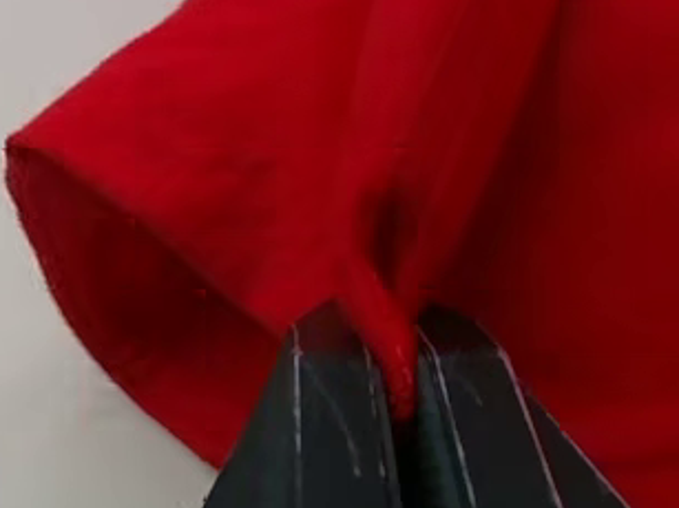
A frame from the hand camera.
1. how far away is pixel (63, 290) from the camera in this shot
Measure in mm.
Roughly 125 mm.
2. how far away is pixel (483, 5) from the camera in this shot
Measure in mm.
Roughly 101 mm.
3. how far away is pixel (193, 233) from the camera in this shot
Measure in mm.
Roughly 109 mm.
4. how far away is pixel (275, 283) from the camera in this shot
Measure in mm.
Roughly 107 mm.
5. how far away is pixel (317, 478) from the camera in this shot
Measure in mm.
Roughly 62 mm.
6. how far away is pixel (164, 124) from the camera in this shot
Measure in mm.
Roughly 113 mm.
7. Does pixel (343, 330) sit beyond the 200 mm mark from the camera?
No.
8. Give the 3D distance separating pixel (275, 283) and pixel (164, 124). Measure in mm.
Roughly 26 mm.
